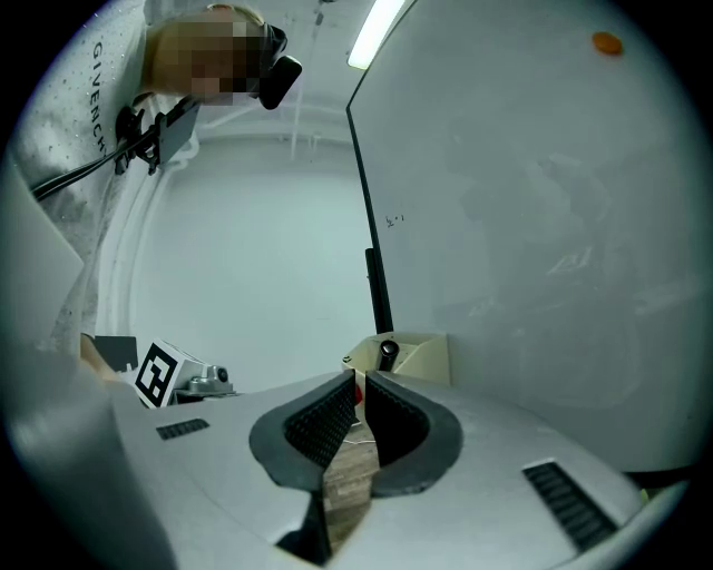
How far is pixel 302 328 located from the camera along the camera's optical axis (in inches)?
59.13

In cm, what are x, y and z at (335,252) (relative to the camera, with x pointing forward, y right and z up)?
(176.3, -23.1, 34.5)

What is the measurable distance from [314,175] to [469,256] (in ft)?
7.495

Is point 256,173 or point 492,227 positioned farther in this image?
point 256,173

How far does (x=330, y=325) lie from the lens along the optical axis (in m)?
1.592

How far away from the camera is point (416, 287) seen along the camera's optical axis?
242 mm

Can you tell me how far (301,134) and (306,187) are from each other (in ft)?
2.359

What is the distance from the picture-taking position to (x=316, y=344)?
59.63 inches

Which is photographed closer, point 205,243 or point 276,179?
point 205,243

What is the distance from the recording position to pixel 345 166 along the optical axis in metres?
2.060

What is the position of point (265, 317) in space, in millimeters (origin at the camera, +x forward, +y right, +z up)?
(1414, -838, -304)

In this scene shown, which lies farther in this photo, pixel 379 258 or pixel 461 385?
pixel 379 258

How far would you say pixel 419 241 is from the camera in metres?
0.232

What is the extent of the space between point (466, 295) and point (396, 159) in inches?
10.25

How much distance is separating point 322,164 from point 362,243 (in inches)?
49.53

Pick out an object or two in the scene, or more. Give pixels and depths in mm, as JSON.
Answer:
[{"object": "tray", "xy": [429, 354], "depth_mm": 167}]

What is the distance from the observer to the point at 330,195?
6.192ft

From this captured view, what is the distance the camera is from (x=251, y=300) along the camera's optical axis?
140.1 cm
